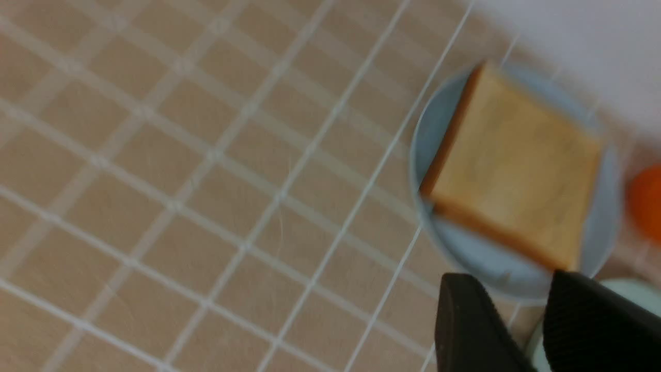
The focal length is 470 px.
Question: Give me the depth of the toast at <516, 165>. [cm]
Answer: Roughly 36.7 cm

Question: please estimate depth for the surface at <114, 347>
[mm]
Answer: Roughly 253 mm

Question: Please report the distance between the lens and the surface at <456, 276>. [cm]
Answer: Roughly 11.1 cm

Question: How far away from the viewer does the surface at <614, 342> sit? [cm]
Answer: Roughly 9.0 cm

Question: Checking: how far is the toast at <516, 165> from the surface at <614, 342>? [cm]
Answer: Roughly 29.5 cm

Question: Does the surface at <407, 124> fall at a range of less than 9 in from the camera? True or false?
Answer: False

